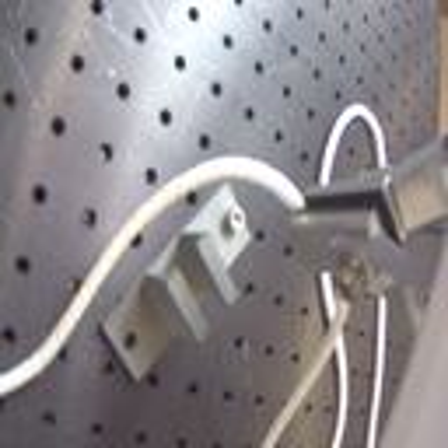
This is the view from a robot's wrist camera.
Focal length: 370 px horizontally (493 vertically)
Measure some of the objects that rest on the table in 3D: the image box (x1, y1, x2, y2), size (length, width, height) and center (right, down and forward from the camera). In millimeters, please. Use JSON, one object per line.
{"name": "gray metal bracket", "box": [102, 186, 252, 382], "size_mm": [86, 30, 29], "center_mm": [-15, 20, 173]}

